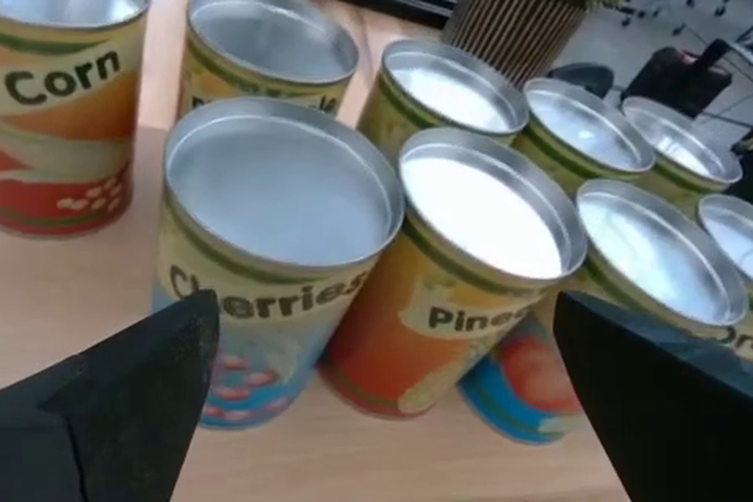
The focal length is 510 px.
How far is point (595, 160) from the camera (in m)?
0.212
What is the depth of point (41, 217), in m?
0.202
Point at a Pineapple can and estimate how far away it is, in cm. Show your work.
Position in the image: (267, 49)
Edges: (185, 50), (357, 50)
Size in the image = 357 - 185 = 172 px
Physical size ~ 6.5 cm
Distance from the camera = focal length * physical size / size in the image = 510 * 6.5 / 172 = 19.3 cm
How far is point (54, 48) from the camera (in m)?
0.154
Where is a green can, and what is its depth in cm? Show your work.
Position in the image: (580, 141)
Edges: (525, 92), (623, 179)
Size in the image = sqrt((623 - 525)**2 + (179 - 92)**2) = 131 px
Physical size ~ 5.9 cm
Distance from the camera = focal length * physical size / size in the image = 510 * 5.9 / 131 = 23.0 cm
